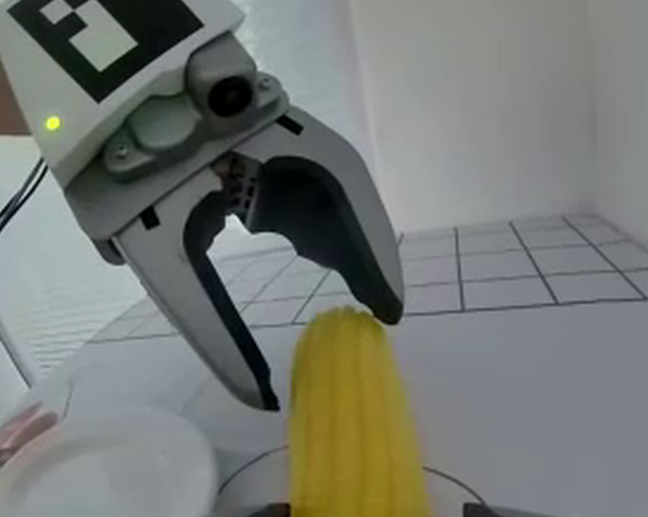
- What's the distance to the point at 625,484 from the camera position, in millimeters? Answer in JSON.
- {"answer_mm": 90}
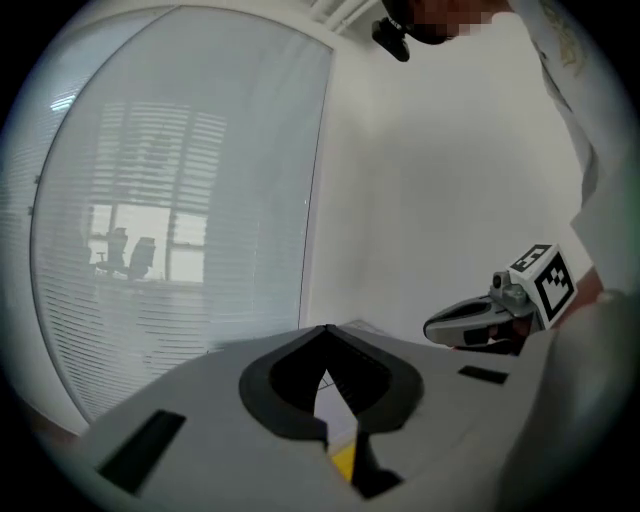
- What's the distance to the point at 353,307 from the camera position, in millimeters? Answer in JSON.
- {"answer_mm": 622}
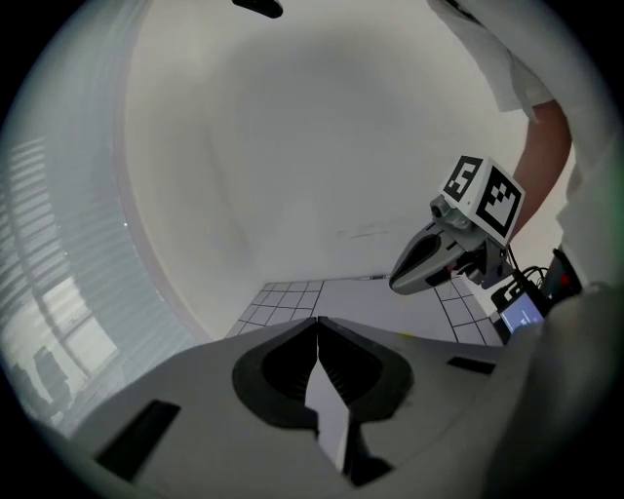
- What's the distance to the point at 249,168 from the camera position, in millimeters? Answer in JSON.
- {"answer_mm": 375}
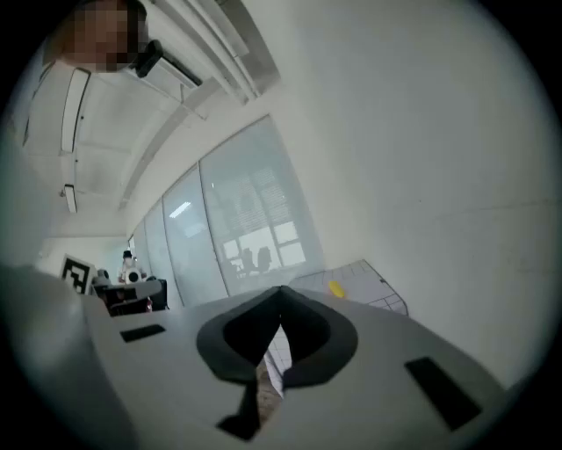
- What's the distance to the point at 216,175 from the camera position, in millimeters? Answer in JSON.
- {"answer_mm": 1326}
